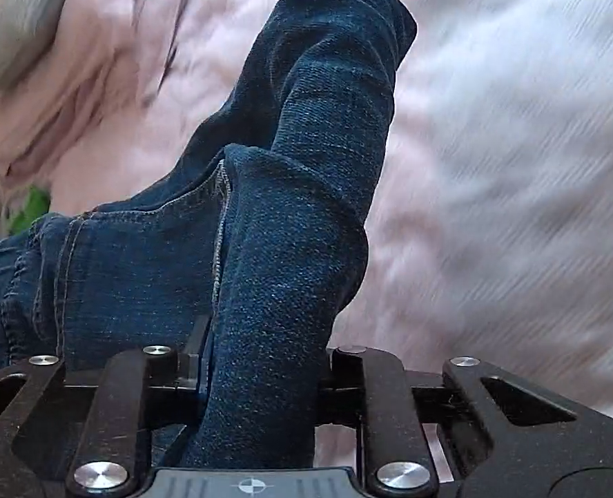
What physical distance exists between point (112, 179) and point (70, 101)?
0.273m

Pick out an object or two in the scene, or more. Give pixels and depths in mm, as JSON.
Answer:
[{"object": "grey pillow", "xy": [39, 1], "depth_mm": 804}]

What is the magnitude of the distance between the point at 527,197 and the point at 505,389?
0.210 m

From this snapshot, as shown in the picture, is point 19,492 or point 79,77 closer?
point 19,492

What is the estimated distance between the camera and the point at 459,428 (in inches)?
3.30

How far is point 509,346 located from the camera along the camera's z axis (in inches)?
10.00

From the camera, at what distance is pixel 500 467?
0.061m

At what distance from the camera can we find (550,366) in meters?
0.235

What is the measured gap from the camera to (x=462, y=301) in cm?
28.2

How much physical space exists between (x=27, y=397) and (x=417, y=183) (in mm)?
291

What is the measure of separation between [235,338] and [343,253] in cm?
3.2

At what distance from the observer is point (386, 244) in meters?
0.333

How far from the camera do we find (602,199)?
0.773 ft

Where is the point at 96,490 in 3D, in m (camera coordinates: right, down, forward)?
(-0.025, 0.030, 0.054)

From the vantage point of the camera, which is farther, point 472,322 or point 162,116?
point 162,116

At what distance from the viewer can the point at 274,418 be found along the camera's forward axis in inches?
3.99

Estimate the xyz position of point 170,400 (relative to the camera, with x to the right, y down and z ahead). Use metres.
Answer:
(-0.026, 0.031, 0.097)

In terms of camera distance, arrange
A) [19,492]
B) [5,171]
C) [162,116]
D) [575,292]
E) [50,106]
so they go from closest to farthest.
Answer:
[19,492] < [575,292] < [162,116] < [50,106] < [5,171]
